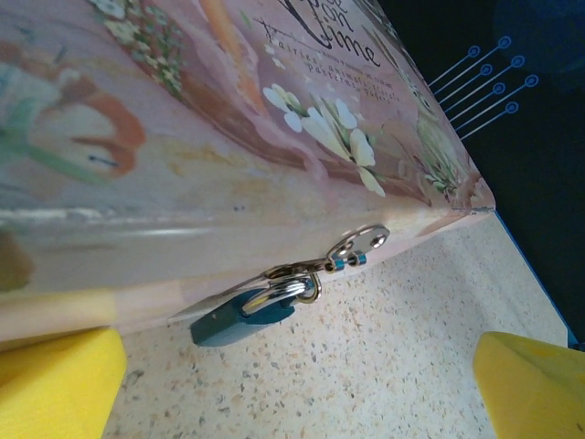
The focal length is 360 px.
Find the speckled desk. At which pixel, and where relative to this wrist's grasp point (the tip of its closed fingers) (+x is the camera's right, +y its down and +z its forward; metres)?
(366, 367), offset (0.037, 0.042, 0.090)

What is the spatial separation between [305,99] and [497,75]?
0.61 metres

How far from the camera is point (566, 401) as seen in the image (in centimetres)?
6.3

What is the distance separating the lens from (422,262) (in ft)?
0.94

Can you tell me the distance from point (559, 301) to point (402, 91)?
1.916 ft

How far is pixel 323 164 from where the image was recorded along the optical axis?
0.247 ft

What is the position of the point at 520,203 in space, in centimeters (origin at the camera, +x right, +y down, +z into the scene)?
(36.7, -2.5, 56.7)

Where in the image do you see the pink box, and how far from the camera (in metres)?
(228,138), 0.059 metres

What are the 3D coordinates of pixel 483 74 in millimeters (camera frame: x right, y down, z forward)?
(309, -234, 572)

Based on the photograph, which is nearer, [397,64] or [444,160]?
[444,160]

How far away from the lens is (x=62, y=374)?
7.1 cm

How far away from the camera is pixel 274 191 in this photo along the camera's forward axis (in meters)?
0.06

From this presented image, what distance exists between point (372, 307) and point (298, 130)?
0.523ft

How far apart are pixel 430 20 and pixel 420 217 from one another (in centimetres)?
64.5

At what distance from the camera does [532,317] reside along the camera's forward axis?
0.41m

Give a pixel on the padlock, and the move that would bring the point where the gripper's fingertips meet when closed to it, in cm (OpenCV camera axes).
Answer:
[234, 318], offset (-1.7, -0.7, 0.5)

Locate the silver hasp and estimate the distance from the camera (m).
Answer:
[360,242], 0.088 m

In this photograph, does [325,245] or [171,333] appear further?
[171,333]

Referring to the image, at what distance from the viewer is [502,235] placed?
50.0cm

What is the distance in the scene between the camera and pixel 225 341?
0.12 meters

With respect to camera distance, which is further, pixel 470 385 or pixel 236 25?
pixel 470 385
